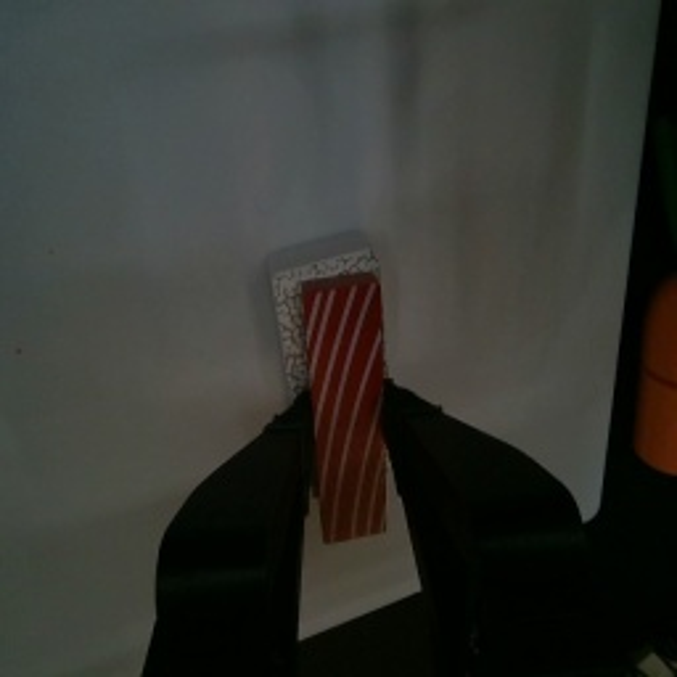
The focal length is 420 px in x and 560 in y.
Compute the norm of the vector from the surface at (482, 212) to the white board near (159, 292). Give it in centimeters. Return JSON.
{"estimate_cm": 11.9}
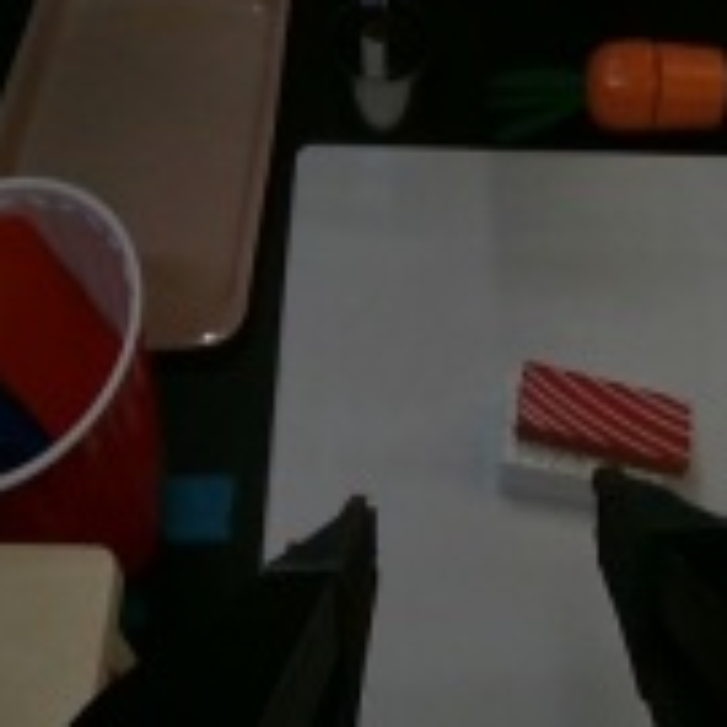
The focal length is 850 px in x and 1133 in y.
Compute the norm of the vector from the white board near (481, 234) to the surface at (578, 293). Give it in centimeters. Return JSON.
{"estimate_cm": 5.3}
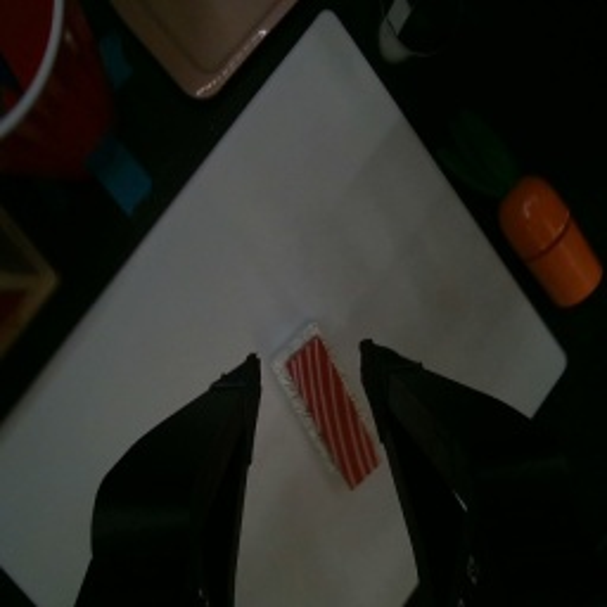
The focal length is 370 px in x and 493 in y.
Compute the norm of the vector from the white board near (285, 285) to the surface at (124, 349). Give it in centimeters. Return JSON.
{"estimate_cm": 10.9}
